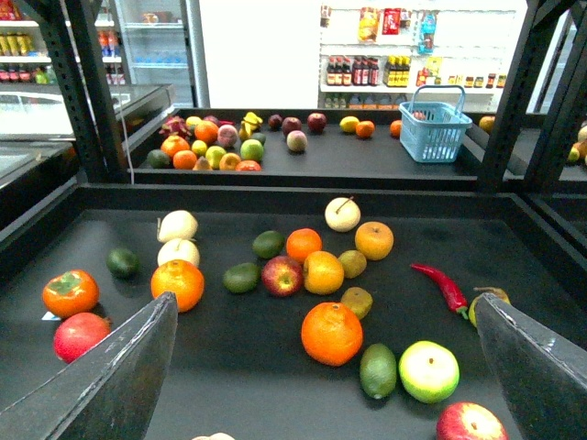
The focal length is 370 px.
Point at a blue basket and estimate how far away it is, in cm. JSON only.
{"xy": [436, 131], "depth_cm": 130.0}
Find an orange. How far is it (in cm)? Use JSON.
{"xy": [330, 333], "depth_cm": 56.3}
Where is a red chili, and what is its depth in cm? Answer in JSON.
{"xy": [442, 285], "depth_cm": 73.2}
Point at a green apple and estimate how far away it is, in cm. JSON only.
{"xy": [428, 371], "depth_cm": 52.6}
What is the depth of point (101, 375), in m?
0.068
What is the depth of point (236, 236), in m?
0.902
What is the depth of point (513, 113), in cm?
90.7
